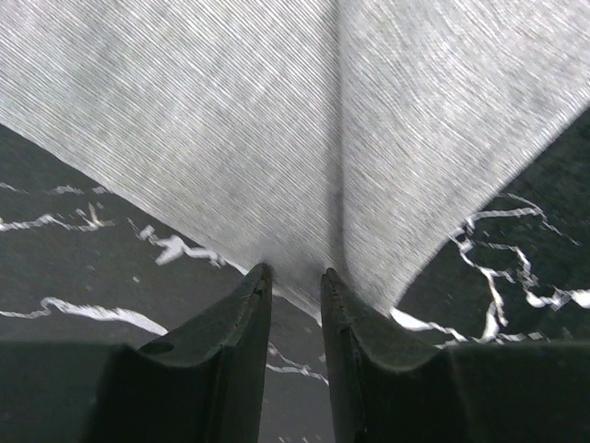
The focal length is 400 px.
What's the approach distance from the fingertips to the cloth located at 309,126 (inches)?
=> I'd say 0.9 in.
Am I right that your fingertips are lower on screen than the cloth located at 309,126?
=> Yes.
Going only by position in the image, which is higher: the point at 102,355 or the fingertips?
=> The fingertips are higher in the image.
